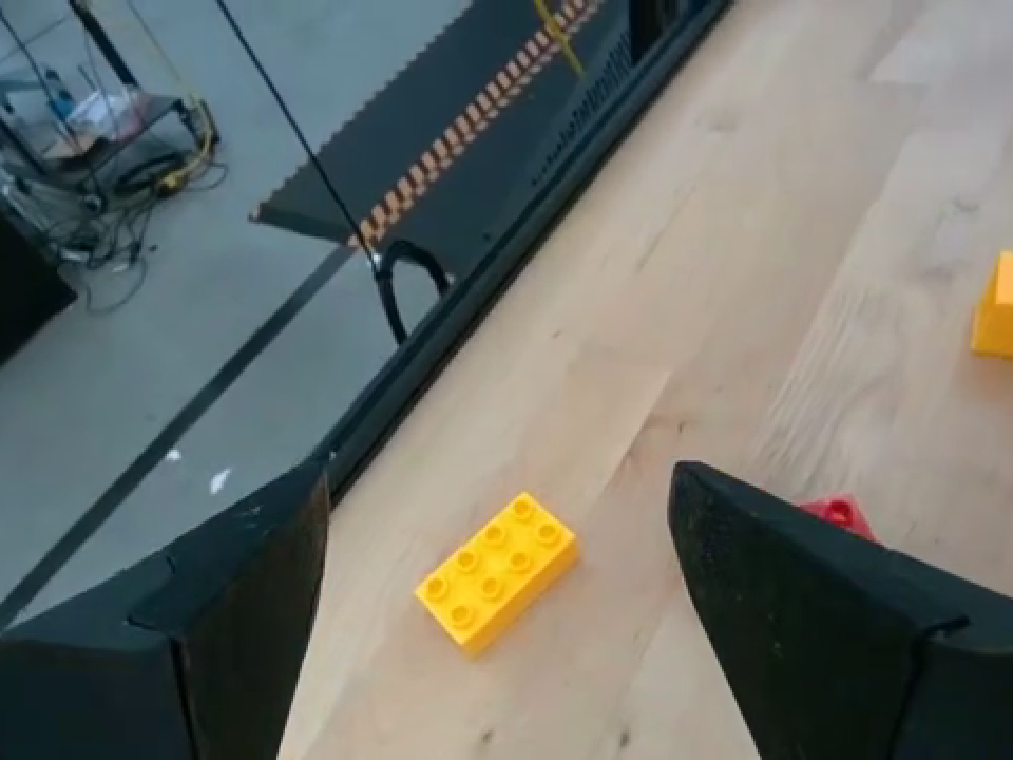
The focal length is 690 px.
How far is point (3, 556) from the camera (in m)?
1.550
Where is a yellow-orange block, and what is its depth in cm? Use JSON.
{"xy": [497, 573], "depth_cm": 27.8}
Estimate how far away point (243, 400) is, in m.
1.632
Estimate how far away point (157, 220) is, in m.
2.280
